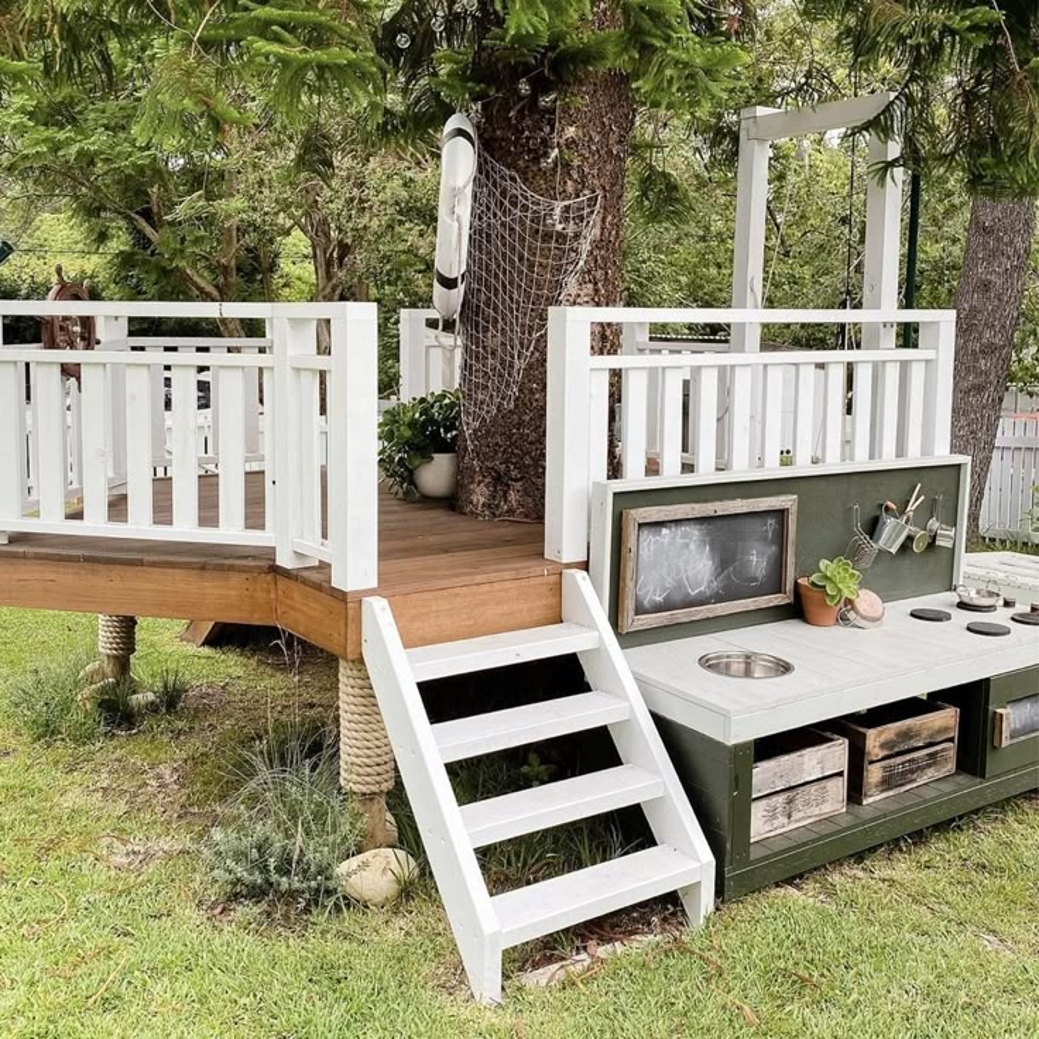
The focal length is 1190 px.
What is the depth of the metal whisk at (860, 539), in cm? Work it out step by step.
Edges: (859, 505), (851, 563)
Actual size ≈ 22.6 cm
Apparent size = sqrt((859 - 851)^2 + (563 - 505)^2) = 59 px
Depth = focal length * actual size / apparent size = 1190 * 22.6 / 59 = 455.8 cm
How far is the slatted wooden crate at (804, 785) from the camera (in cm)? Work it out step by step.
Edges: (799, 730), (799, 827)
Actual size ≈ 29.5 cm
Apparent size = 827 - 730 = 97 px
Depth = focal length * actual size / apparent size = 1190 * 29.5 / 97 = 361.9 cm
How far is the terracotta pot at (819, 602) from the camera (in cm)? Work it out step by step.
Edges: (796, 582), (837, 623)
Actual size ≈ 21.5 cm
Apparent size = sqrt((837 - 796)^2 + (623 - 582)^2) = 58 px
Depth = focal length * actual size / apparent size = 1190 * 21.5 / 58 = 441.1 cm
